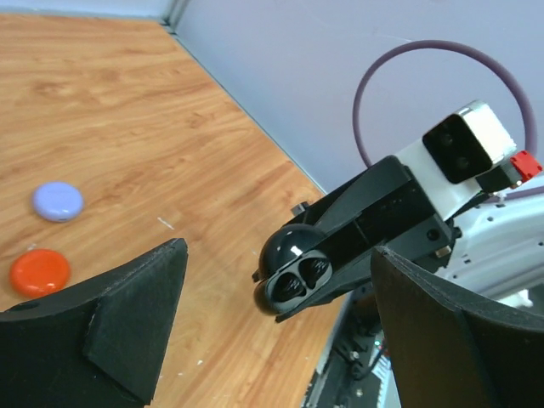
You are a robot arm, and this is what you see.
Input: Which way must you shift to be aligned with the orange-red puck: left or right?
[A] right [B] left
Output: [B] left
Input: Along the direction of approach, how far does the orange-red puck lie ahead of the tips?
[A] 0.016 m [B] 0.136 m [C] 0.033 m [D] 0.067 m
Output: [D] 0.067 m
